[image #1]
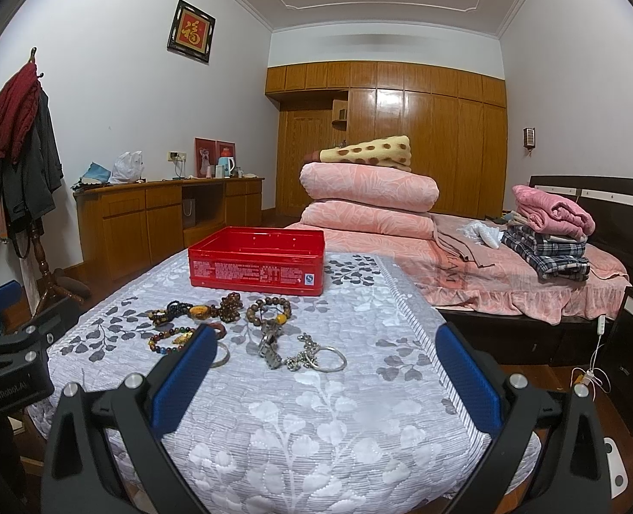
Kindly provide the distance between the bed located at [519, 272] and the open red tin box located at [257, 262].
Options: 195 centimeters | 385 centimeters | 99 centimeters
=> 99 centimeters
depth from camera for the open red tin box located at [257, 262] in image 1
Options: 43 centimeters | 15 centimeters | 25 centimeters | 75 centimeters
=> 43 centimeters
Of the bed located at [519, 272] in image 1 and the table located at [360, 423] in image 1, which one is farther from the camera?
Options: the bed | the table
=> the bed
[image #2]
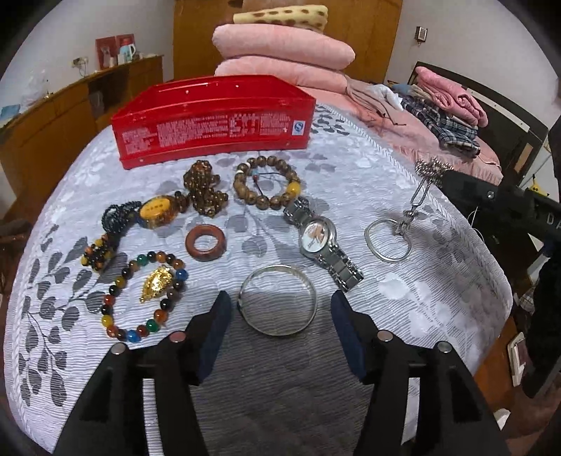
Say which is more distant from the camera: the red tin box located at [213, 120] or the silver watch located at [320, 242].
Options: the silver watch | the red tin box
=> the red tin box
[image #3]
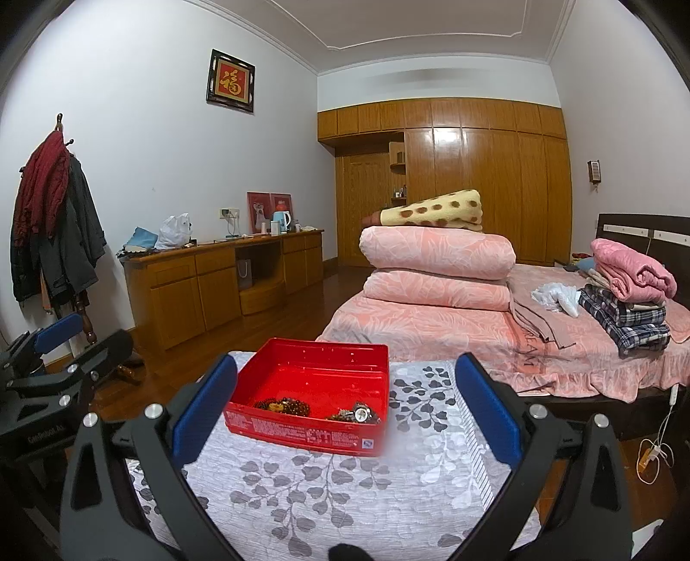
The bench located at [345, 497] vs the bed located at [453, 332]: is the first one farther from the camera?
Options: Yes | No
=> No
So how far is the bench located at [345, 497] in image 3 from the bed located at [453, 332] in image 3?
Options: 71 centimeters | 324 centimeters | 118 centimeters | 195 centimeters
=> 71 centimeters
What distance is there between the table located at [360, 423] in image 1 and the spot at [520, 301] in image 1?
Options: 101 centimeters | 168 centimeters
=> 101 centimeters
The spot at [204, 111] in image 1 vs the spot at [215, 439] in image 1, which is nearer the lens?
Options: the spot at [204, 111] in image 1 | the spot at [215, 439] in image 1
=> the spot at [215, 439] in image 1
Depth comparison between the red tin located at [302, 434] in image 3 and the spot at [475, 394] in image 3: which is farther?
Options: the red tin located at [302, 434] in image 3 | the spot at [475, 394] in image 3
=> the red tin located at [302, 434] in image 3
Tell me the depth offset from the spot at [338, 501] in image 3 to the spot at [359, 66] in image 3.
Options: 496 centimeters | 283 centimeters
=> 283 centimeters
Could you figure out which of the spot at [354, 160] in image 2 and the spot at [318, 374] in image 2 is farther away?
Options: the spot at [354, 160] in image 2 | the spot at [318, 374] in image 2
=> the spot at [354, 160] in image 2
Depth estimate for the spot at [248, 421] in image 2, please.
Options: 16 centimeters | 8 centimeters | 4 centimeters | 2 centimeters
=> 8 centimeters
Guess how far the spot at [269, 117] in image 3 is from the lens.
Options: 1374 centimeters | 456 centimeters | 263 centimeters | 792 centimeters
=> 263 centimeters
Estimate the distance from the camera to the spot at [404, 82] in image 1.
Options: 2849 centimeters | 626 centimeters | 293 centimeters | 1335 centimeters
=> 293 centimeters
